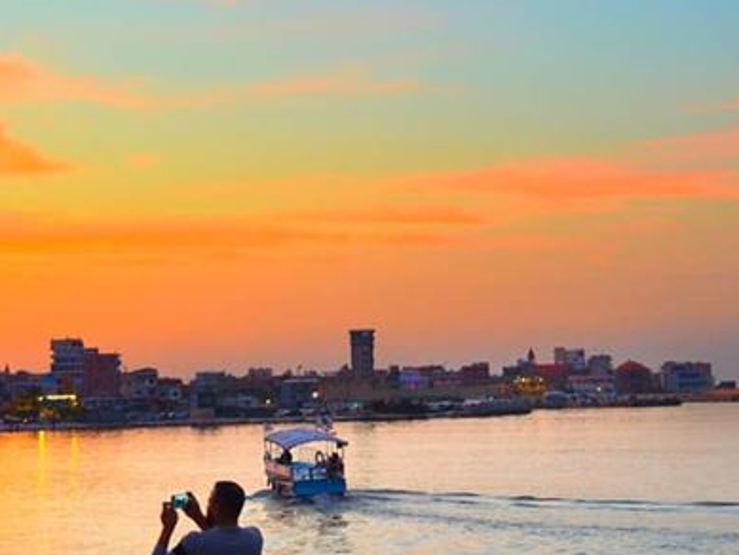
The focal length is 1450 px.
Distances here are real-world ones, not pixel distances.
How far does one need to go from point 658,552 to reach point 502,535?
865 centimetres

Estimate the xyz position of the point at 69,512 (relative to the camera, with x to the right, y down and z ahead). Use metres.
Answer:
(-16.28, 12.74, 79.35)

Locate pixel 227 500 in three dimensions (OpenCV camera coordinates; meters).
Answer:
(-0.94, 1.48, 9.65)

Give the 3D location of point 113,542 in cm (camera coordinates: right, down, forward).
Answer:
(-1067, 1103, 6086)

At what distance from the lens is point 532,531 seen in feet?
203

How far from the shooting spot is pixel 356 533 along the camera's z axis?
6301cm

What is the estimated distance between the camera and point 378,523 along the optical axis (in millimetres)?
67606

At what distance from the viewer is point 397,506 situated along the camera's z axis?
77050 mm

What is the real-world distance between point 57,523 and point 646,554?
103 ft

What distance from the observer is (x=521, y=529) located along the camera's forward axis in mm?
62952

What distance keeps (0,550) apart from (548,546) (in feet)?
71.1

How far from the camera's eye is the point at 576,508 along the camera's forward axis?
7424cm

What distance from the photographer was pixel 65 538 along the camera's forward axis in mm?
62925

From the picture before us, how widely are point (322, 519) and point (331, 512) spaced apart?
4092mm

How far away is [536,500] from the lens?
78.8 m

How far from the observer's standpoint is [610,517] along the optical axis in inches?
2681
